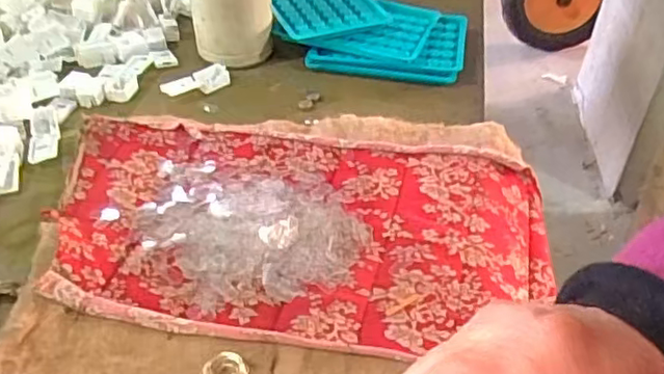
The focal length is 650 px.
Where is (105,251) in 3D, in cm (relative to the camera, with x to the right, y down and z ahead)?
(-13.7, 3.9, 40.7)

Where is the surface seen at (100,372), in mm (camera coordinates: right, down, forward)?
(-120, 96, 350)

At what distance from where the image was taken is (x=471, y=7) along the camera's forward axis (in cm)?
64.8

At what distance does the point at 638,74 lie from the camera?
50.75 inches

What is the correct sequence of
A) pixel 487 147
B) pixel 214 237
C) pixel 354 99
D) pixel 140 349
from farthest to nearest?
pixel 354 99
pixel 487 147
pixel 214 237
pixel 140 349

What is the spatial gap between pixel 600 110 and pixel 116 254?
1.334 metres

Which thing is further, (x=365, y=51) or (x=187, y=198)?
(x=365, y=51)

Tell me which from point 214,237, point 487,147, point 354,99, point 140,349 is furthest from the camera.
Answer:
point 354,99

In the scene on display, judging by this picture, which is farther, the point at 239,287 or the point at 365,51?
the point at 365,51

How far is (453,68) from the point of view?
1.773 feet

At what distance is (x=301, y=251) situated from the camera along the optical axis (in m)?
0.406

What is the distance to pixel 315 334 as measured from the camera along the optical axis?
0.361 m

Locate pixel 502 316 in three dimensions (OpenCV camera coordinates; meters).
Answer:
(0.064, 0.048, 0.241)

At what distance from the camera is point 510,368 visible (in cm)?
21.9

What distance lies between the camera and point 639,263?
0.281 m

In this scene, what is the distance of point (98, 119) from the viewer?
494 millimetres

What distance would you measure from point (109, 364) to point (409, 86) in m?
0.322

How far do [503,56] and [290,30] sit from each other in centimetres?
138.2

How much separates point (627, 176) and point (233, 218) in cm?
118.1

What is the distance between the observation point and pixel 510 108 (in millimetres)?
1653

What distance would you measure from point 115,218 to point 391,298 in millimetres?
185

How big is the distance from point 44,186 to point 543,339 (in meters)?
0.371

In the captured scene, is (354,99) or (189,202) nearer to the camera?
(189,202)
